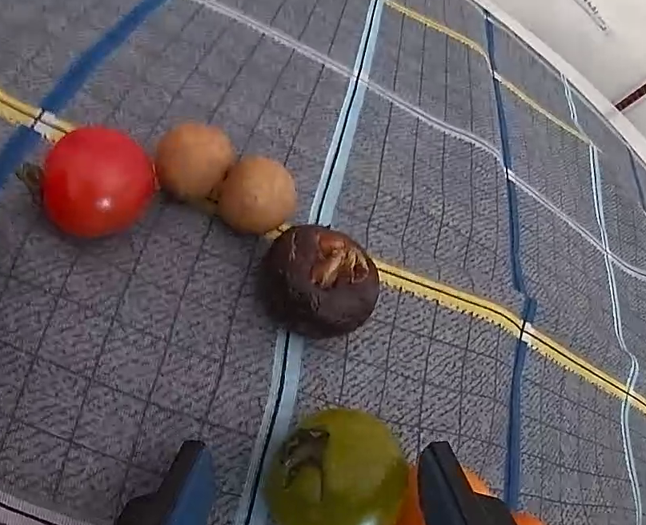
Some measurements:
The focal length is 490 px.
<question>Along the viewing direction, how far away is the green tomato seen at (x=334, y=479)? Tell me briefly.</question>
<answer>I'd estimate 0.106 m.</answer>
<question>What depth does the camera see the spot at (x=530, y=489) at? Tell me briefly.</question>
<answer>0.180 m, roughly.</answer>
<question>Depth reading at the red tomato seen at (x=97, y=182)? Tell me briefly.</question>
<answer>0.127 m, roughly.</answer>
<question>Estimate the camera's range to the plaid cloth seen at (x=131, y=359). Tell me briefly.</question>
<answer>Around 0.131 m.</answer>
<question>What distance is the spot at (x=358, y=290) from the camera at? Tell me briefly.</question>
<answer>Looks like 0.153 m.</answer>
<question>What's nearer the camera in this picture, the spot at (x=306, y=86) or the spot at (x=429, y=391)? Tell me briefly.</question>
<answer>The spot at (x=429, y=391) is nearer the lens.</answer>
